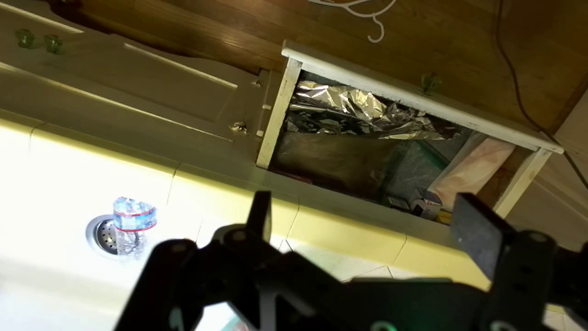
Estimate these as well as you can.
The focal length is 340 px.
The depth at point (44, 70) is 0.554 m.
The depth offset of point (570, 28) relative to point (375, 219) is 0.697 m.
Point (206, 220) lies at roughly 0.428 m from the camera.
The estimated distance from point (124, 241) to point (81, 95) is 0.264 m.
distance from point (375, 219) to point (44, 70) is roughly 0.578 m
The z-distance from the camera to point (81, 95) is 0.527 m.
